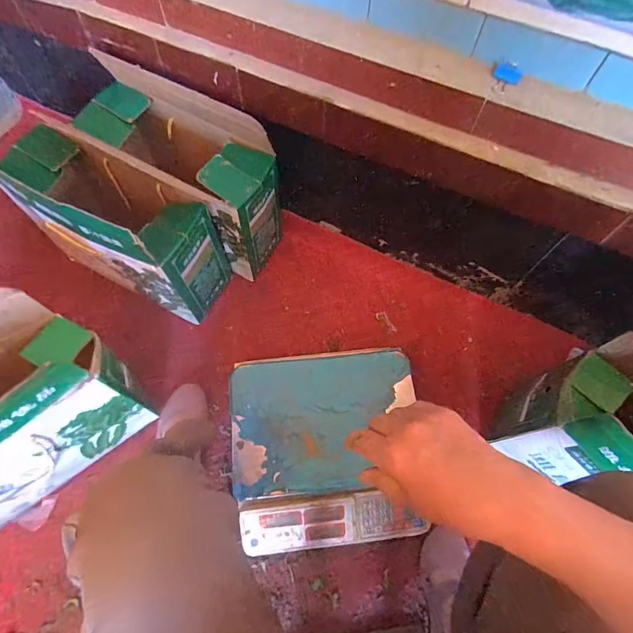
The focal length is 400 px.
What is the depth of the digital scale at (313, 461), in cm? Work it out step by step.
Edges: (314, 355), (335, 547)
Real size: about 34.4 cm
Apparent size = sqrt((335 - 314)^2 + (547 - 355)^2) = 193 px
Depth = focal length * real size / apparent size = 400 * 34.4 / 193 = 71.3 cm
